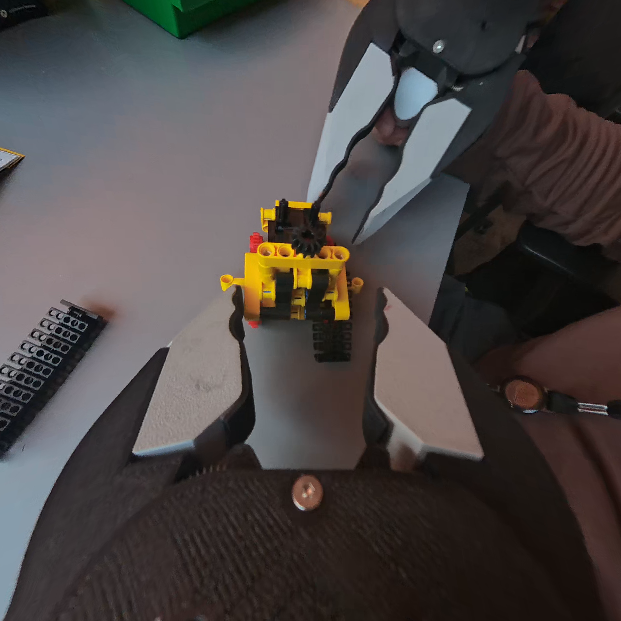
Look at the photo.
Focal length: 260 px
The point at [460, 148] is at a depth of 16.0 cm.
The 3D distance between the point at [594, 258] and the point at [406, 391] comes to 42.9 cm.
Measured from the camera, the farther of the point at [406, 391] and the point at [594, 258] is the point at [594, 258].
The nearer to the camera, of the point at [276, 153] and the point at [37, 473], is the point at [37, 473].
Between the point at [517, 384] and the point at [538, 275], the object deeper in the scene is the point at [538, 275].
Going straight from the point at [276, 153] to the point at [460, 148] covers 13.9 cm.
